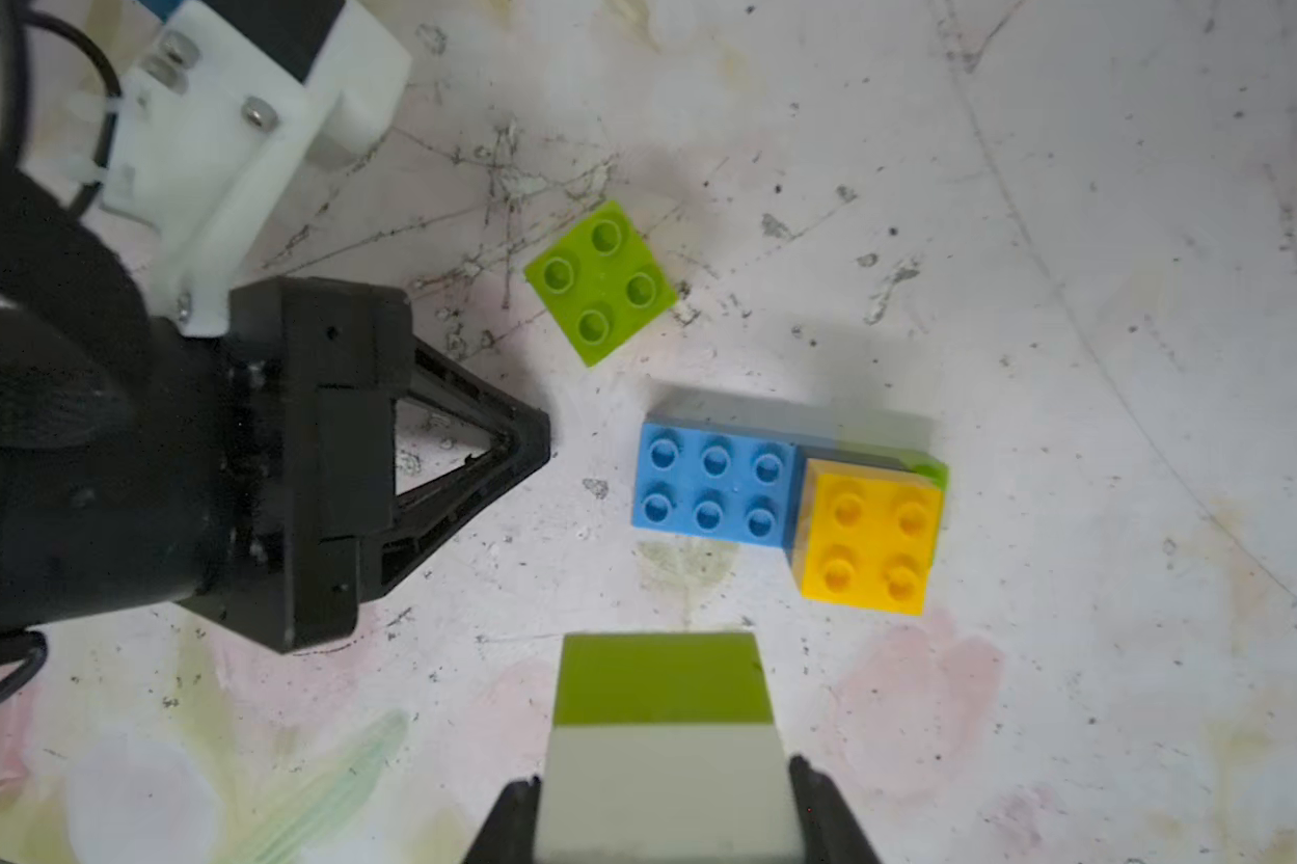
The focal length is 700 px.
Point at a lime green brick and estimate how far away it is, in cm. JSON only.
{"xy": [655, 680], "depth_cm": 10.4}
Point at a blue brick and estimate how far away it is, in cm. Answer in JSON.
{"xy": [712, 486], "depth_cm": 21.9}
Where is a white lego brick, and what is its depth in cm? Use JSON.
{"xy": [667, 791], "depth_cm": 8.7}
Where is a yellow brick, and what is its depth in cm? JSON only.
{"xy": [871, 540], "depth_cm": 17.8}
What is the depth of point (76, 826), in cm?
26.4
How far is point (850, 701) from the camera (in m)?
0.246
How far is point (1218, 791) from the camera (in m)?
0.246
